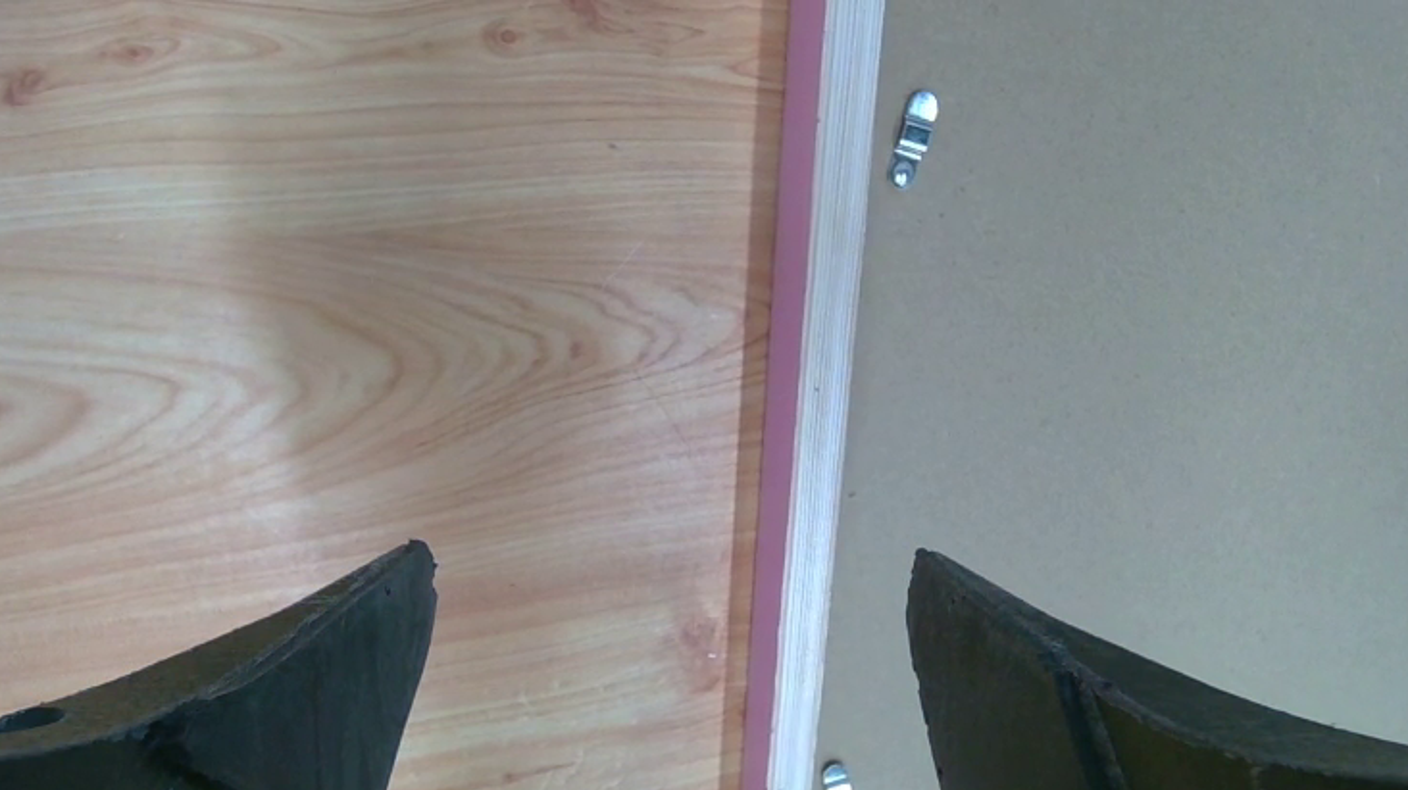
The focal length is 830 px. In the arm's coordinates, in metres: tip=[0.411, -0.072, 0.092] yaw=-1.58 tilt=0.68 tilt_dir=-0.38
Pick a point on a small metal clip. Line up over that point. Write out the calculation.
Small metal clip: at (922, 104)
Going straight down, the gripper lands at: (583, 457)
Offset right in the picture: about 0.091 m
Offset up in the picture: about 0.093 m
Picture right, in the arm's axes = (cos(yaw), sin(yaw)) = (cos(-1.58), sin(-1.58)) = (-0.009, -1.000)
Picture up, in the arm's axes = (-sin(yaw), cos(yaw)) = (1.000, -0.009)
Move = offset right * picture right + offset up * picture up = 0.091 * (-0.009, -1.000) + 0.093 * (1.000, -0.009) = (0.092, -0.092) m
Goal = tip + move = (0.411, -0.072) + (0.092, -0.092) = (0.503, -0.164) m
Length of the move = sqrt(0.092^2 + (-0.092)^2) = 0.130 m
Lined up to begin with (within 0.02 m)? 0.130 >= 0.02, so no
